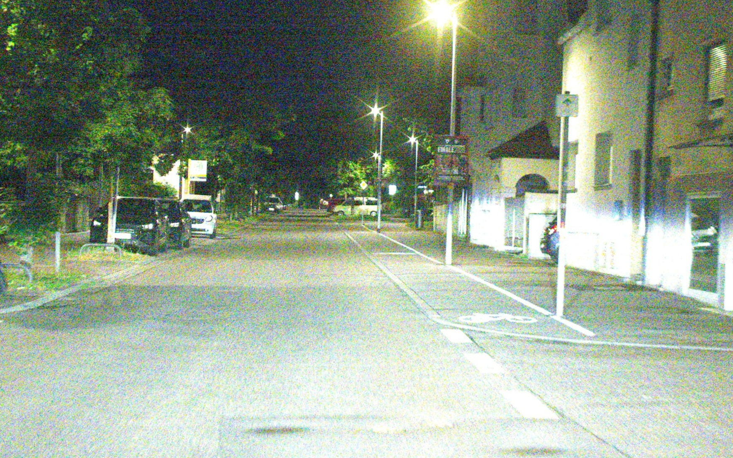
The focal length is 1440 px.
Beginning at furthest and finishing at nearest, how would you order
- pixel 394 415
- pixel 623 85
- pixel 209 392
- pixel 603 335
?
pixel 623 85 > pixel 603 335 > pixel 209 392 > pixel 394 415

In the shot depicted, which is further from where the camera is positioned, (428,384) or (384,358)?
(384,358)

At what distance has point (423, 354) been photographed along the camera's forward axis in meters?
14.4

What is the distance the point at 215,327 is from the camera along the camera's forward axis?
56.4 feet

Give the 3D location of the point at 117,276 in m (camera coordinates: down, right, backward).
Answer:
(0.88, -4.64, -26.78)

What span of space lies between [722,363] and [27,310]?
955 centimetres

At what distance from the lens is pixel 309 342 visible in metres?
15.6

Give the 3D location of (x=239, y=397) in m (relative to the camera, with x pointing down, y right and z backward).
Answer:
(1.32, -1.00, -11.33)

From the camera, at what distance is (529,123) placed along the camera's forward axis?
155ft

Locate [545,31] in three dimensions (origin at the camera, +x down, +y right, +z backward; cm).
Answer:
(-644, 588, -4714)

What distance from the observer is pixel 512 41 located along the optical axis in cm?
4725

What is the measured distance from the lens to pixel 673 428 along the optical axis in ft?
32.4

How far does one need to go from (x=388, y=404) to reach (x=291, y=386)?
124 centimetres

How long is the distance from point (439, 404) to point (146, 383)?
8.38 ft

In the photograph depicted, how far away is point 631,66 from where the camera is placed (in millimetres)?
28024

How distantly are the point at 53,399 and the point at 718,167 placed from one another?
13.9 metres

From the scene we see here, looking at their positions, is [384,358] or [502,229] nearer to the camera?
[384,358]

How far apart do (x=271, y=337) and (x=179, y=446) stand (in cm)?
708

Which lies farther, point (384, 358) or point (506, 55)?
point (506, 55)

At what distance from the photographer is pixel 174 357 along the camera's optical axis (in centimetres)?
1402

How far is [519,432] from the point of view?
9666mm

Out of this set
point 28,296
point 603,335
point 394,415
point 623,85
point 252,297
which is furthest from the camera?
point 623,85

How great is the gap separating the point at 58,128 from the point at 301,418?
15.1 metres
